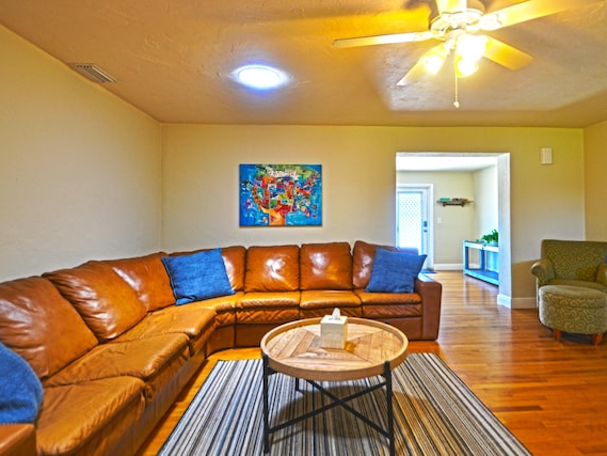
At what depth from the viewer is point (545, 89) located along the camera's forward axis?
8.84 feet

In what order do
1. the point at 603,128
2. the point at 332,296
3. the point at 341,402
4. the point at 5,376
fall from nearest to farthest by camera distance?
the point at 5,376 → the point at 341,402 → the point at 332,296 → the point at 603,128

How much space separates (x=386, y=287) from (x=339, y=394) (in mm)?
1287

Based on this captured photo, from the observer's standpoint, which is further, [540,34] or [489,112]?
[489,112]

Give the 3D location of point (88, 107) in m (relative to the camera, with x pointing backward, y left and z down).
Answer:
(-2.40, 1.80, -1.00)

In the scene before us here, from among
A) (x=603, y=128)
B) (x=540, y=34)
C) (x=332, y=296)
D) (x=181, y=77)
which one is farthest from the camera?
(x=603, y=128)

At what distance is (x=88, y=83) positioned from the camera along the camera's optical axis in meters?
2.39

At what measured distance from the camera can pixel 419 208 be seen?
7026 millimetres

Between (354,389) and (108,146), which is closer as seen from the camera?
(354,389)

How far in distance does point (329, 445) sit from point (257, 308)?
1.38 metres

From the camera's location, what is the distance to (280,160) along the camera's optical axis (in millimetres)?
3686

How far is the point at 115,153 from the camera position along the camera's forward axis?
2771mm

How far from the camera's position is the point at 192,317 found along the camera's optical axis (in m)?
2.24

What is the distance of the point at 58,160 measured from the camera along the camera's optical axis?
6.94 feet

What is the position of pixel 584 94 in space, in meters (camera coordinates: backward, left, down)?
(-2.83, -2.66, -1.26)

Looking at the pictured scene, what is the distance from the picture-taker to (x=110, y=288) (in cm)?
208

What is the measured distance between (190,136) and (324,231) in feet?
6.77

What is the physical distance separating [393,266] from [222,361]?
6.20 ft

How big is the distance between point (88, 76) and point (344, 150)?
8.79 ft

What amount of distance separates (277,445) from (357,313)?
146 centimetres

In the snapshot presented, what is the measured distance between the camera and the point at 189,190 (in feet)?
11.9

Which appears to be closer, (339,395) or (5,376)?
(5,376)

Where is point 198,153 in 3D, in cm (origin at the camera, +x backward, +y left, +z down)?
(-363, 131, -93)
